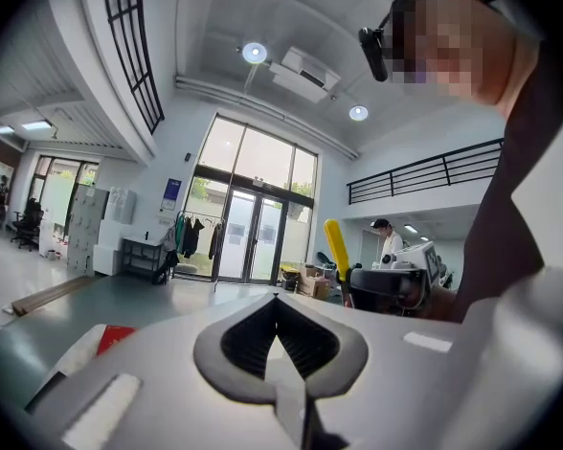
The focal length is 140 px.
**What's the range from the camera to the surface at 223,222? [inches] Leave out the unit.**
127.8

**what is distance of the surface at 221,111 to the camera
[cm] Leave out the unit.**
319.4

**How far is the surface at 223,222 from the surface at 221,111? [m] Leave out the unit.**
3.129

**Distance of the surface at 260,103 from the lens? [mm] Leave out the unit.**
3122

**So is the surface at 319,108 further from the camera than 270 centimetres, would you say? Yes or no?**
yes

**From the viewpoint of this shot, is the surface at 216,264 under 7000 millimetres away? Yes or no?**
yes

